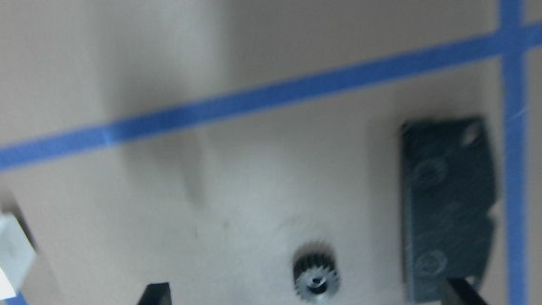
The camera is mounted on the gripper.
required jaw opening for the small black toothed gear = 1.9 cm
